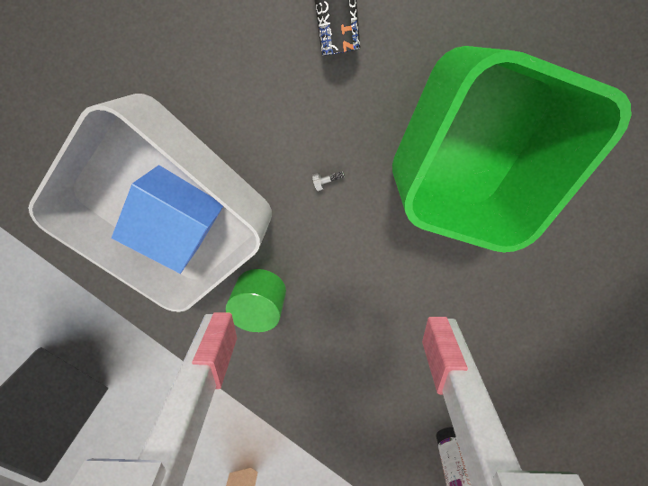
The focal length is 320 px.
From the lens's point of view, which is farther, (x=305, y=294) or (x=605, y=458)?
(x=605, y=458)

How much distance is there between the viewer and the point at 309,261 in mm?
328

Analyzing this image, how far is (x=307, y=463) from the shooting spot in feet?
8.038

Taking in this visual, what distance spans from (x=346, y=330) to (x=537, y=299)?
0.211m

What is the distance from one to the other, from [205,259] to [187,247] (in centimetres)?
6.3

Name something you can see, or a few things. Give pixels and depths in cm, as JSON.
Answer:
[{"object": "bolt", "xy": [326, 179], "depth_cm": 26.7}, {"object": "cylinder", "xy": [256, 301], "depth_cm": 31.0}, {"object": "battery", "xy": [337, 25], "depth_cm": 19.4}, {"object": "bin", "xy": [502, 145], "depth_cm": 24.9}, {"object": "box", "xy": [166, 218], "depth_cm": 25.5}, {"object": "tray", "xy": [105, 180], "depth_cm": 28.8}]

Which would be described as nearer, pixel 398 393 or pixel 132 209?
pixel 132 209

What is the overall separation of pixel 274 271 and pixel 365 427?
13.19 inches

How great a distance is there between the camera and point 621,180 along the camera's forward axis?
26.1cm

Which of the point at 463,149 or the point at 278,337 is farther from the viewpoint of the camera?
the point at 278,337

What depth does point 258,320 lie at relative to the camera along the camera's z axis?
0.325m

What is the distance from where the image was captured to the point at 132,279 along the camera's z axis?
299mm

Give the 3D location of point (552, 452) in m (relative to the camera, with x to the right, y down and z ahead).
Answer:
(0.368, 0.337, 0.509)

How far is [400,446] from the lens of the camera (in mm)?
531

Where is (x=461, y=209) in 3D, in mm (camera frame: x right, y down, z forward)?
(112, -27, 257)

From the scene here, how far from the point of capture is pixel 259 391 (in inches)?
18.33

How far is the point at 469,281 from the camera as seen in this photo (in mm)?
329

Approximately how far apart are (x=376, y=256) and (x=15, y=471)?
2288 mm
